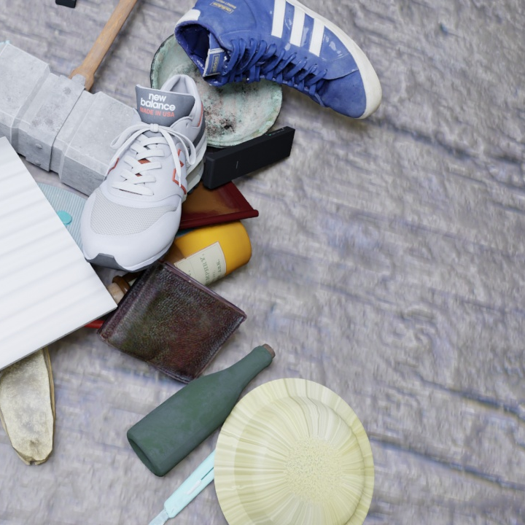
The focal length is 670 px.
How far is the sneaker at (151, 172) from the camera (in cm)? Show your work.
Edge pixels: (187, 75), (109, 267)
Actual size across the line of sight ~ 19.4 cm
Size in pixels = sqrt((187 - 109)**2 + (267 - 75)**2) = 207 px
Distance = focal length * actual size / size in pixels = 670 * 19.4 / 207 = 62.8 cm
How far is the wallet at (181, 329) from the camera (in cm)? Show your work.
Edge pixels: (124, 294), (216, 353)
Actual size across the line of sight ~ 10.8 cm
Size in pixels = sqrt((216 - 124)**2 + (353 - 294)**2) = 109 px
Distance = focal length * actual size / size in pixels = 670 * 10.8 / 109 = 66.4 cm
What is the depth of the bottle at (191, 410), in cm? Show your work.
Edge pixels: (139, 458), (269, 347)
Actual size across the line of sight ~ 17.3 cm
Size in pixels = sqrt((269 - 139)**2 + (458 - 347)**2) = 171 px
Distance = focal length * actual size / size in pixels = 670 * 17.3 / 171 = 67.8 cm
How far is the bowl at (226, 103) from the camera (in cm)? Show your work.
Edge pixels: (151, 65), (274, 123)
Actual size across the line of sight ~ 15.9 cm
Size in pixels = sqrt((274 - 151)**2 + (123 - 65)**2) = 136 px
Distance = focal length * actual size / size in pixels = 670 * 15.9 / 136 = 78.3 cm
